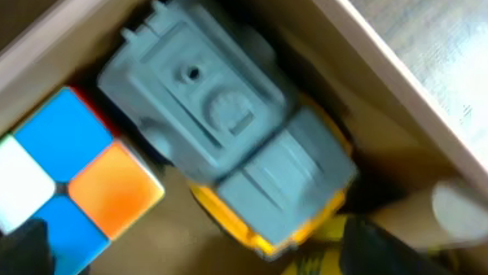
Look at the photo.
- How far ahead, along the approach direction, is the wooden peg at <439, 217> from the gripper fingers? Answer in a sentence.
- I'd say 1.0 centimetres.
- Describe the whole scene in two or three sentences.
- A box holds a grey plastic toy with an orange-yellow edge, next to a puzzle cube showing blue, white and orange squares. A pale cylinder and something yellow are at the lower right. Dark, blurry gripper fingers show at the bottom of the view.
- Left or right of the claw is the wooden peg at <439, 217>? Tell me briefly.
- Hmm, right.
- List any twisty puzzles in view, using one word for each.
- Cube
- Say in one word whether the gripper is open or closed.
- Open
